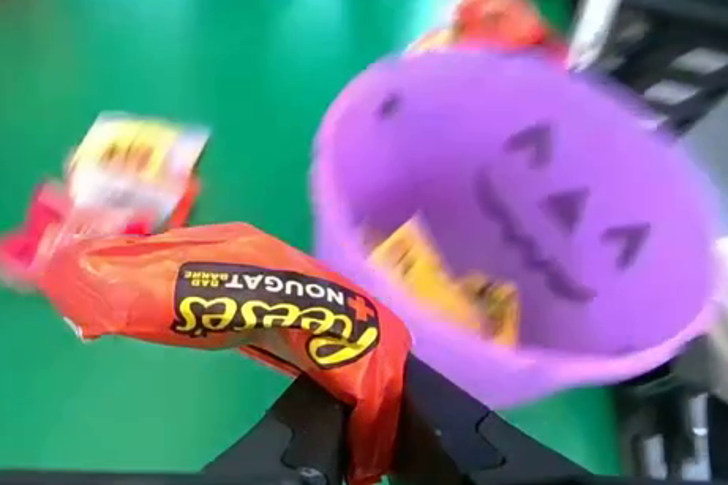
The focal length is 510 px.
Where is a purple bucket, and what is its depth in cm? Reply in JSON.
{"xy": [474, 138], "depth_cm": 30.1}
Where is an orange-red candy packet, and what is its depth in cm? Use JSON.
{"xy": [207, 286], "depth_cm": 8.2}
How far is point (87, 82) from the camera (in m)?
0.389
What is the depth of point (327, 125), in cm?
21.9
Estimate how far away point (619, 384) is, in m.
0.323
